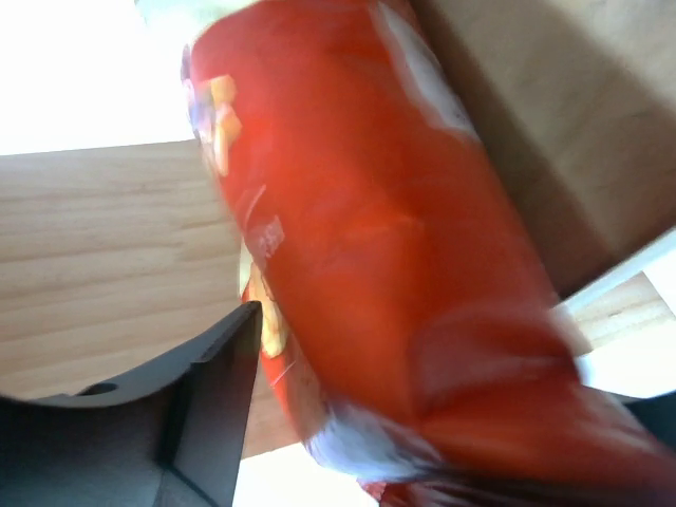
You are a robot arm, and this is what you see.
Q: What is the true 3D distance from the spot at (x=498, y=67) to the spot at (x=249, y=445) in centimeters? Reply in plain English.
A: 18 centimetres or so.
Q: Which has the lower depth value, the spot at (x=249, y=445) or the spot at (x=208, y=469)? Reply in plain English.
A: I'd say the spot at (x=208, y=469).
Q: which one is more distant the spot at (x=92, y=208) or the spot at (x=47, y=420)
Reply in plain English.
A: Looks like the spot at (x=92, y=208).
Q: With the spot at (x=630, y=240) as zero, what's the depth of the spot at (x=498, y=67) in centimeters? Reply in plain English.
A: 2 centimetres behind.
Q: How far is the spot at (x=208, y=469) located from the spot at (x=92, y=208) in centimeters? Reply in plain English.
A: About 19 centimetres apart.
Q: How far apart are the spot at (x=98, y=488) and the spot at (x=630, y=240) in real space, point to point in centimeters? Reply in plain English.
A: approx 10 centimetres
Q: Please report the distance between the lens and the spot at (x=98, y=488). [centimeters] Reply in plain English.
A: Approximately 6 centimetres.
